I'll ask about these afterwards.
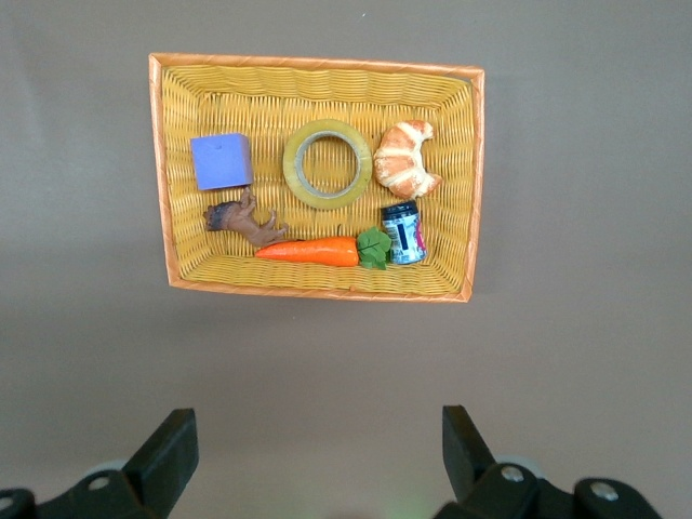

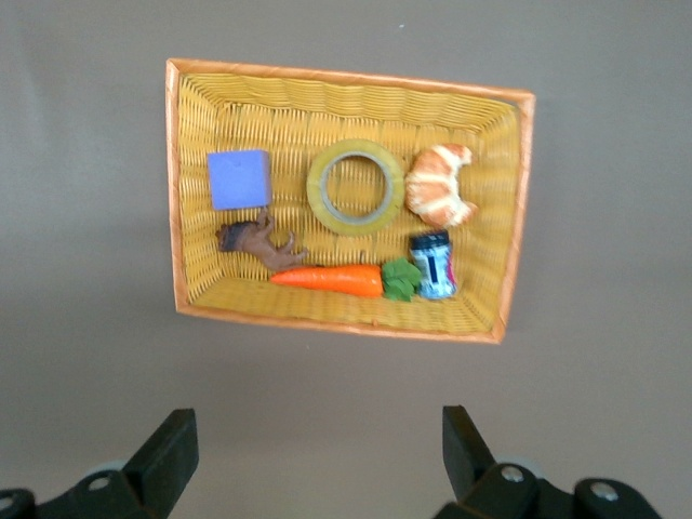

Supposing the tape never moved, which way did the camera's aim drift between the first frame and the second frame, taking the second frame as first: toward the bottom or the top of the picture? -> The bottom
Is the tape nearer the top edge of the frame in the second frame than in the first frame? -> No
